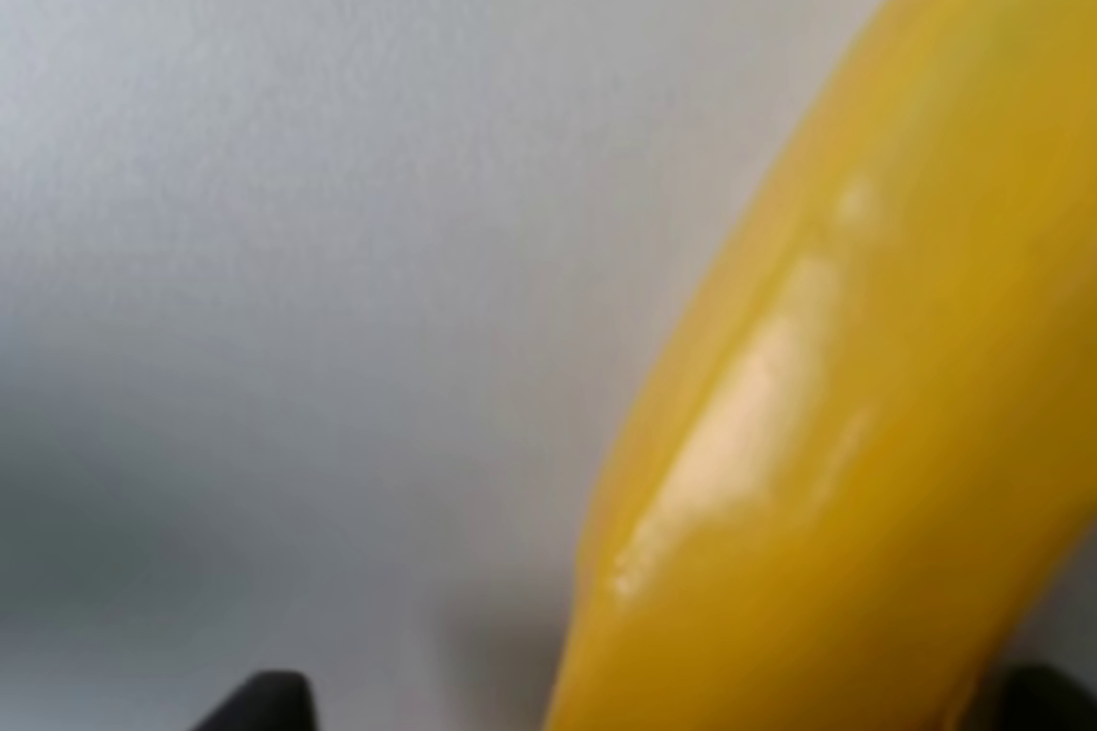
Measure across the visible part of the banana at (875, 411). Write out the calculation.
Real size ≈ 3.9 cm
Edge pixels: (696, 301), (1079, 538)
Size in pixels = √((1079 − 696)² + (538 − 301)²) = 450 px
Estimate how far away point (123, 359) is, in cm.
12.9
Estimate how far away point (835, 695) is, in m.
0.094
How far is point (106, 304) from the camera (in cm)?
12.6
